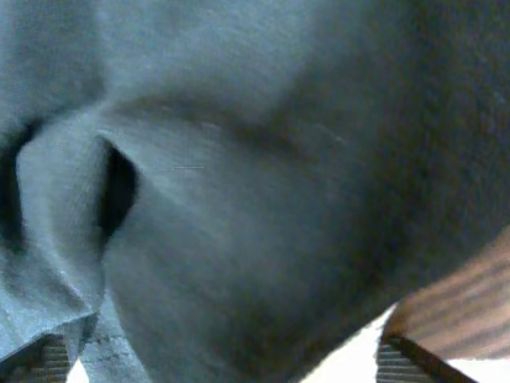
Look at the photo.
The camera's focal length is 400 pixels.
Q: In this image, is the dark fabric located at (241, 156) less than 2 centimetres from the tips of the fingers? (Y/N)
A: N
